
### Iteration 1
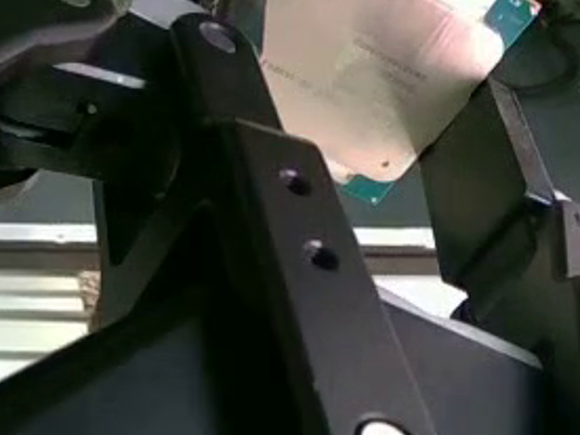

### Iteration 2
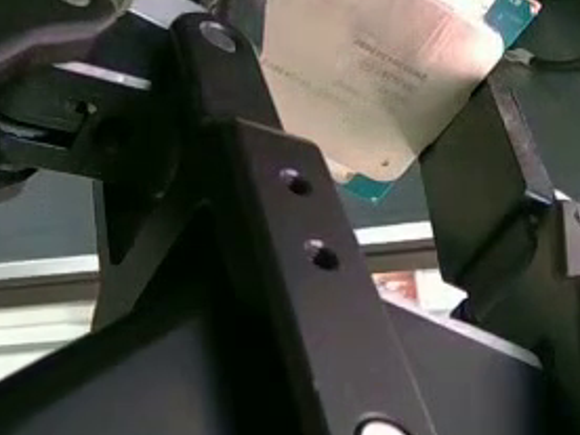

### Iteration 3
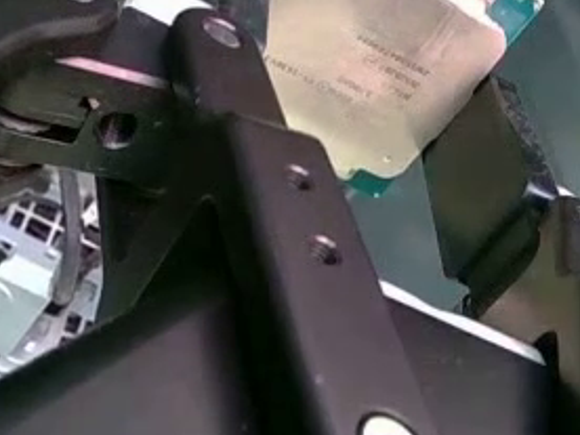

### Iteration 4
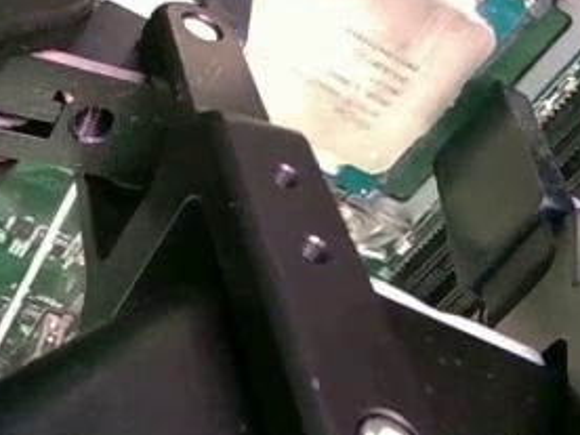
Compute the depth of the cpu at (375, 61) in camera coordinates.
Roughly 14.6 cm.

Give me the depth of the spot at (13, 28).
Depth: 9.1 cm.

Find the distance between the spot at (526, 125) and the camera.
13.9 cm, roughly.

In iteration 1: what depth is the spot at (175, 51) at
The spot at (175, 51) sits about 10.6 cm away.

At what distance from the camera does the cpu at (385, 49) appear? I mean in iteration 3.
It's about 14.5 cm away.

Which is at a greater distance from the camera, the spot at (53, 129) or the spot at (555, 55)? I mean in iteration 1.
The spot at (555, 55) lies farther out.

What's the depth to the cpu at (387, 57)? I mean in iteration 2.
I'd estimate 14.3 cm.

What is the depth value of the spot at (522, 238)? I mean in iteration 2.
12.4 cm or so.

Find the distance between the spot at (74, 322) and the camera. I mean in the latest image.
I'd say 20.7 cm.

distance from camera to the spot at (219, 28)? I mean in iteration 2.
It's about 11.2 cm away.

